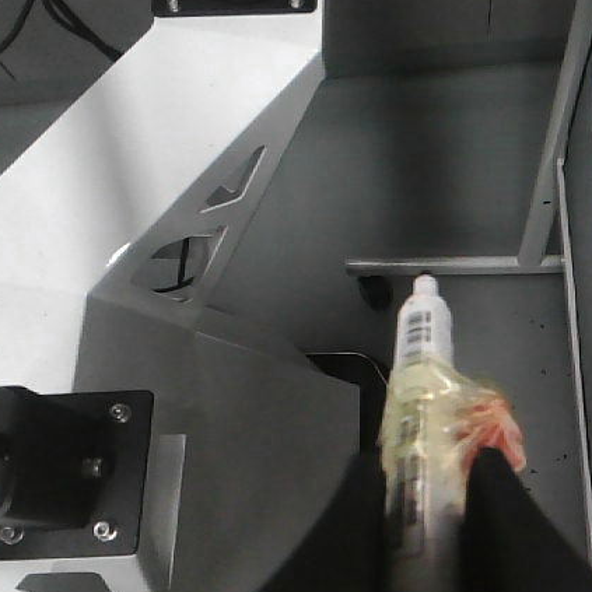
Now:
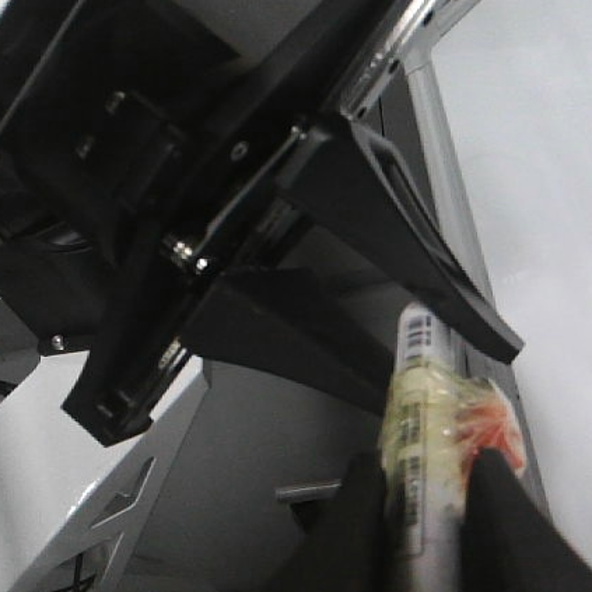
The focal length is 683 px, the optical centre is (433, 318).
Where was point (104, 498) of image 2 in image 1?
[211, 185]
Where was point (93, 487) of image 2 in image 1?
[205, 166]
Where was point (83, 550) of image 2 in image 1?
[190, 237]
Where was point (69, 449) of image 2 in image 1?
[182, 123]
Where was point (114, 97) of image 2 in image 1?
out of view
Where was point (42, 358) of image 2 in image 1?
[156, 20]
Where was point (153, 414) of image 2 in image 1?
[267, 96]
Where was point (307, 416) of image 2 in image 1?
[380, 197]
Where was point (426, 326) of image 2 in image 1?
moved
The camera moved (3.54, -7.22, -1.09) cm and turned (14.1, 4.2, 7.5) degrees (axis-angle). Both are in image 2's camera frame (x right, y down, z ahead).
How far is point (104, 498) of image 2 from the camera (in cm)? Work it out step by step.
Same point in image 1: (211, 185)
Lens distortion: small
Without the rotation = (211, 185) rotated by (-14.1, -4.2, -7.5) degrees = (152, 387)
Disparity in y = 387 - 498 = -111 px
Pixels from centre = 387 - 318 = 69 px
Depth = (focal length * move down - pixels from centre * move ahead) / disparity = (683 * (-7.22) - 69 * (-1.09)) / (-111) = (-4931.26 - (-75.21)) / (-111) = -4856.05 / (-111) = 43.7 cm
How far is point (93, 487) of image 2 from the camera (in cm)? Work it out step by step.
Same point in image 1: (205, 166)
Lens distortion: small
Without the rotation = (205, 166) rotated by (-14.1, -4.2, -7.5) degrees = (145, 369)
Disparity in y = 369 - 487 = -118 px
Pixels from centre = 369 - 318 = 51 px
Depth = (focal length * move down - pixels from centre * move ahead) / disparity = (683 * (-7.22) - 51 * (-1.09)) / (-118) = (-4931.26 - (-55.59)) / (-118) = -4875.67 / (-118) = 41.3 cm
